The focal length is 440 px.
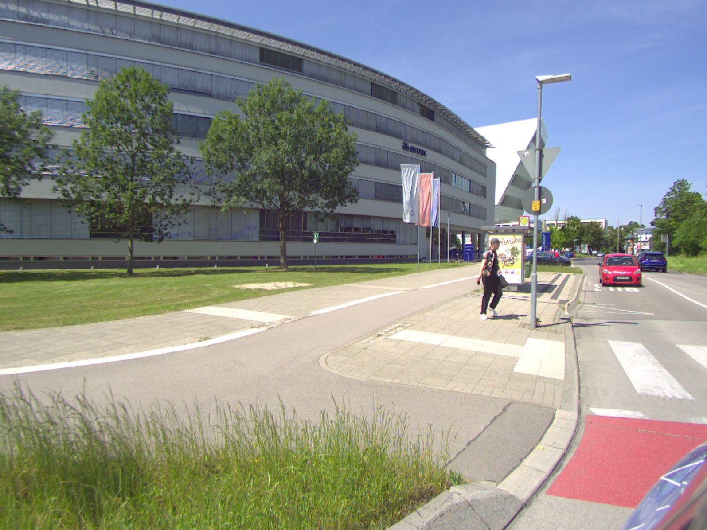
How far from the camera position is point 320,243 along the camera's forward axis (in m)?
40.1

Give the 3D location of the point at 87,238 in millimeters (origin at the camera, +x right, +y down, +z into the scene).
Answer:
(-19005, -1823, 30032)

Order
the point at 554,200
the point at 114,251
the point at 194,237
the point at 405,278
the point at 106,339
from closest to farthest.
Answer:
the point at 106,339, the point at 554,200, the point at 405,278, the point at 114,251, the point at 194,237

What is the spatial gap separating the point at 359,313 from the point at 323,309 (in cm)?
93

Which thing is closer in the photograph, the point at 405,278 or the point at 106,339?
the point at 106,339

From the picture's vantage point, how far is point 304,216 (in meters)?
39.1

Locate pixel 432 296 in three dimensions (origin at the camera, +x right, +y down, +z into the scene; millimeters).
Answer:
(2406, 915, 13696)

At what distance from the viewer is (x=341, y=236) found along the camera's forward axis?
4191 cm

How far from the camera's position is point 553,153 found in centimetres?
929

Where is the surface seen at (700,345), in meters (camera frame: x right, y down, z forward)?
(5.79, 1.29, 7.85)

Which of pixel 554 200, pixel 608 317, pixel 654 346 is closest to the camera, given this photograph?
pixel 654 346

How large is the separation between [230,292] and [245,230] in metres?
23.7

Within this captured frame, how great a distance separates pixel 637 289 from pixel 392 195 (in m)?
28.8

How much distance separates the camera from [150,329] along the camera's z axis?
7620 millimetres

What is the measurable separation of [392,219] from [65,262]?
30.4m

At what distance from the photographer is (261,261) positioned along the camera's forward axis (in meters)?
36.5

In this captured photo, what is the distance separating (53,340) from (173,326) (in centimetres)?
191

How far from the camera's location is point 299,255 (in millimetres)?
38550

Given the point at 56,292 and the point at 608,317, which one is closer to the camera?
the point at 608,317

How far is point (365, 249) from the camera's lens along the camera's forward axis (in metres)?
44.0

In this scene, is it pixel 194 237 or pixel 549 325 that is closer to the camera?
pixel 549 325

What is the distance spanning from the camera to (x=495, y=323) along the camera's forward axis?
9.54m

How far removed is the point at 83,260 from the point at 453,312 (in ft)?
94.9
